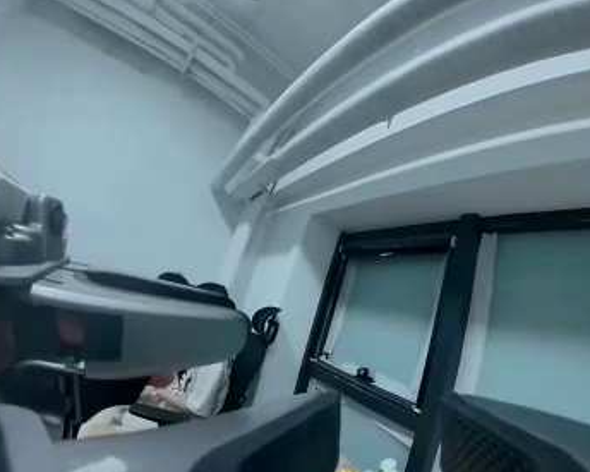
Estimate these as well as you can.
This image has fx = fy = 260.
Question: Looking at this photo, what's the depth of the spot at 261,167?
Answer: Roughly 69.3 inches

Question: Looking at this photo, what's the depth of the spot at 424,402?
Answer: Roughly 30.0 inches

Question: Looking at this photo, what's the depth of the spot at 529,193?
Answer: Roughly 24.8 inches

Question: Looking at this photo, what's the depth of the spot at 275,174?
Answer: Roughly 66.9 inches

